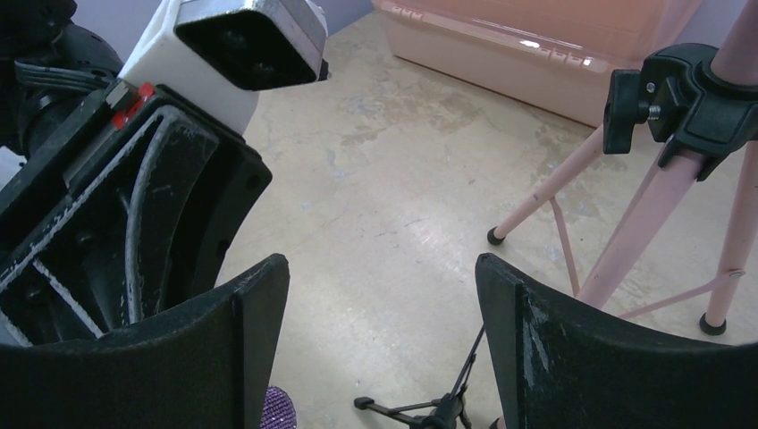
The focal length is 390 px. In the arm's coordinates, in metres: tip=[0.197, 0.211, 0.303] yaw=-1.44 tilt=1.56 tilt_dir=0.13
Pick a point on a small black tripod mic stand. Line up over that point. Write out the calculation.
Small black tripod mic stand: pixel (449, 411)
Spot straight below the gripper: (437, 412)
Offset right in the picture: about 0.010 m
Offset up in the picture: about 0.001 m
Picture right, in the arm's axes = (cos(yaw), sin(yaw)) = (cos(-1.44), sin(-1.44)) = (0.130, -0.991)
Picture up, in the arm's axes = (-sin(yaw), cos(yaw)) = (0.991, 0.130)
Move = offset right * picture right + offset up * picture up = 0.010 * (0.130, -0.991) + 0.001 * (0.991, 0.130) = (0.002, -0.010) m
New position = tip + move = (0.197, 0.211) + (0.002, -0.010) = (0.199, 0.201) m
Length of the move = sqrt(0.002^2 + (-0.010)^2) = 0.010 m
Lined up to begin with (within 0.02 m)? 0.010 < 0.02, so yes
